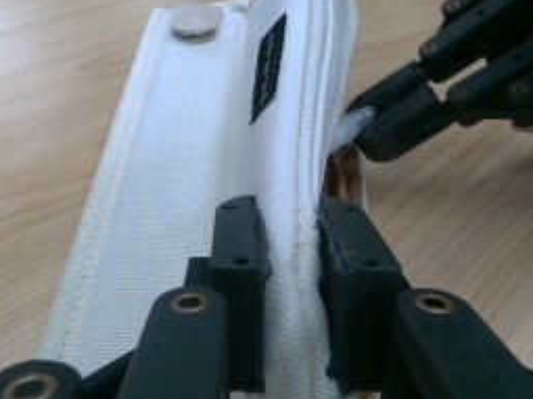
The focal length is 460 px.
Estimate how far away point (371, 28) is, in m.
0.32
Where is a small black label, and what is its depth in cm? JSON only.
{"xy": [266, 53], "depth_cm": 15.9}
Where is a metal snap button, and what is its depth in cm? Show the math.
Pixel: (195, 19)
Edge pixels: (172, 19), (220, 19)
Apparent span = 220 - 172 = 48 px
Physical span ≈ 2.6 cm
Distance from the camera = focal length × physical span / apparent span = 460 × 2.6 / 48 = 24.9 cm
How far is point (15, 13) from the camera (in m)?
0.25
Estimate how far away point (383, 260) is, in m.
0.09
